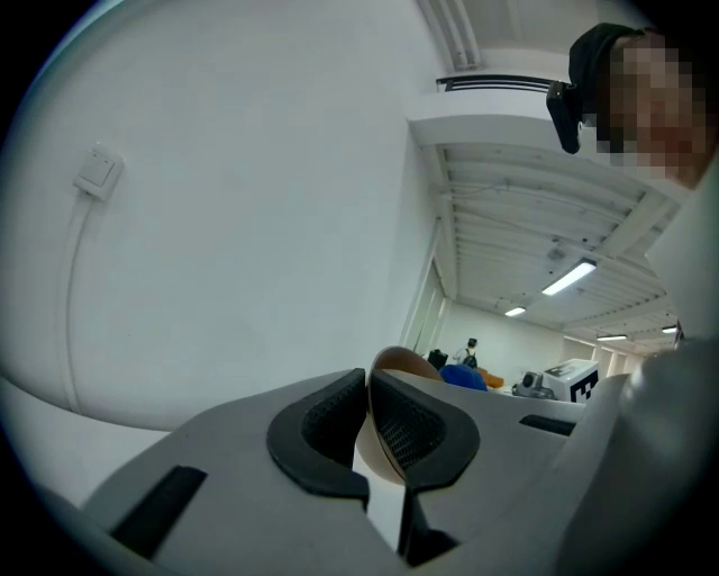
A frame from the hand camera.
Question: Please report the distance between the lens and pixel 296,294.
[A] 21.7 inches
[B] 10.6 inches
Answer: [A]

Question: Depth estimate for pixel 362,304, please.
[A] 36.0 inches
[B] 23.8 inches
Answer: [A]

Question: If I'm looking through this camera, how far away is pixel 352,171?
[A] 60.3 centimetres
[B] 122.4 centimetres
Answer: [A]

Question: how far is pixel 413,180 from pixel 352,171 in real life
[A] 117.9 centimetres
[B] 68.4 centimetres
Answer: [B]

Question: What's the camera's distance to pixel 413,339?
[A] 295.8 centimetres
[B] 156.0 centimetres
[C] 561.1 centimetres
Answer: [A]

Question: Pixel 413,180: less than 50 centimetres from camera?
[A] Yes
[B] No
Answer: [B]

